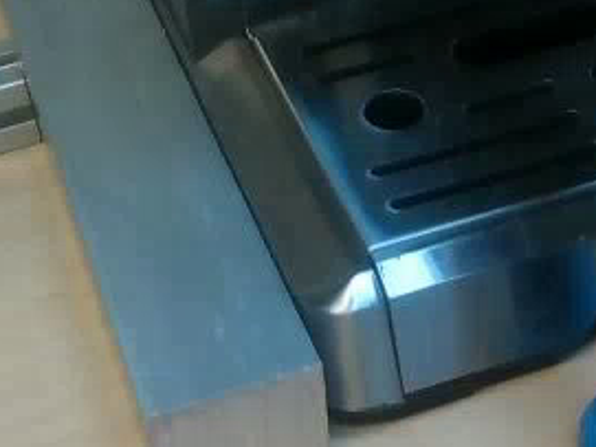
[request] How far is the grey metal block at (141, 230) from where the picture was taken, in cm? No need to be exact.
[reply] Looks like 40 cm.
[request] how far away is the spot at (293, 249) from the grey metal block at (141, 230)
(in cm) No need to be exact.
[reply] Somewhere around 5 cm.
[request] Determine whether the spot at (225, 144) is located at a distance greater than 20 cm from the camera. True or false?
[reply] true
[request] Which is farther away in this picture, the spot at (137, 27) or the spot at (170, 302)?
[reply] The spot at (137, 27) sits farther back.
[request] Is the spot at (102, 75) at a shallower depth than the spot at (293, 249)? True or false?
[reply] false
